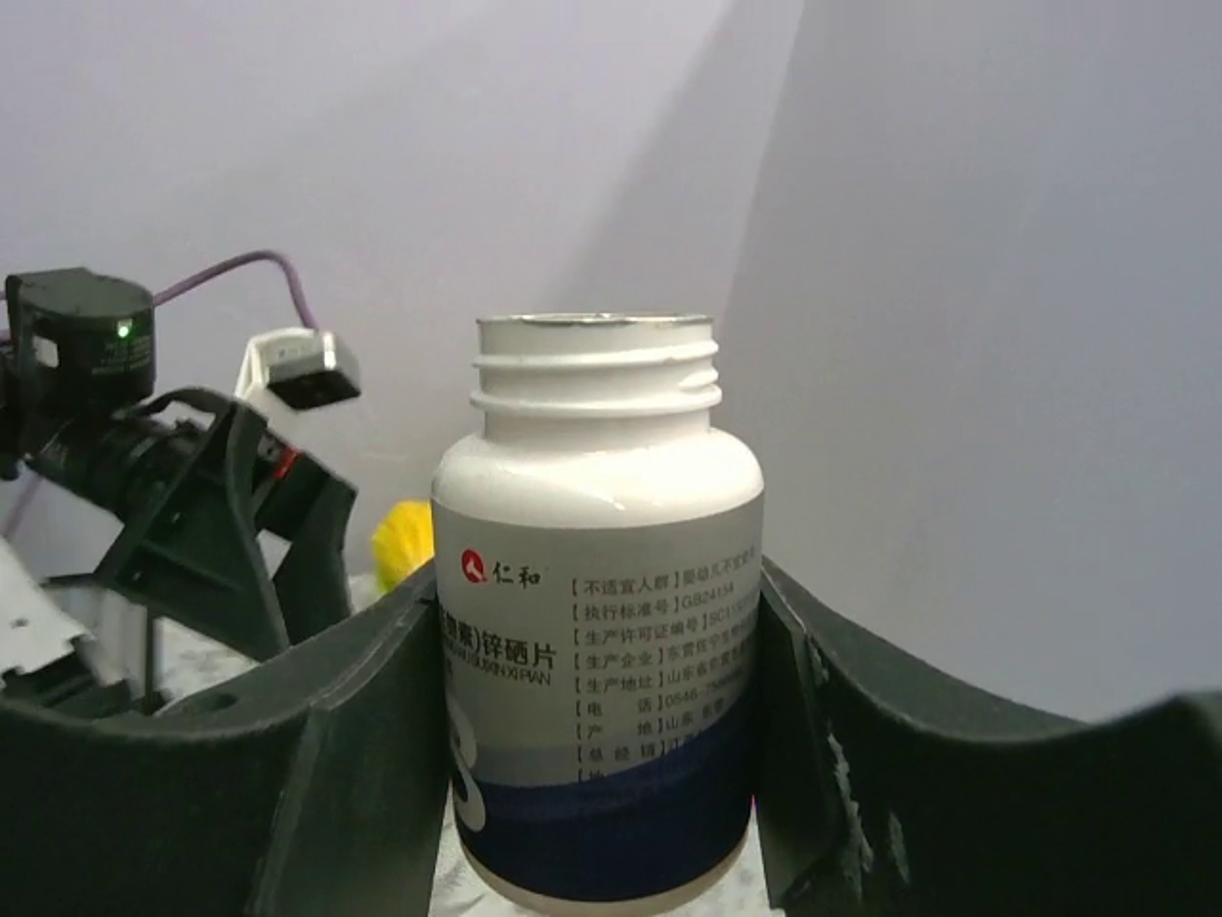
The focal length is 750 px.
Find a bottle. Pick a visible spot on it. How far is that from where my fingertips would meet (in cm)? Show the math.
Where the fingertips would meet: pixel (604, 563), depth ≈ 14.9 cm
Bottle: pixel (596, 574), depth ≈ 9.3 cm
Ahead = object depth - fingertip depth = 9.3 - 14.9 = -5.6 cm
Right of the fingertips ≈ 0.0 cm
Down from the fingertips ≈ -0.6 cm
Straight-line distance = √(ahead² + right² + down²) = √((-5.6)² + 0.0² + (-0.6)²) = 5.6 cm
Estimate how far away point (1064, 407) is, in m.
0.670
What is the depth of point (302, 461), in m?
0.429
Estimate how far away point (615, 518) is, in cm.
9.2
